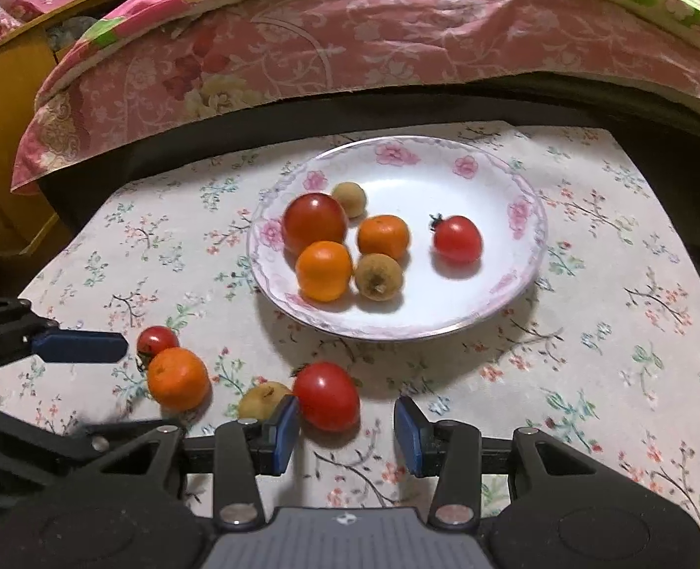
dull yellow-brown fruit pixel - 264,399
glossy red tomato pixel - 326,397
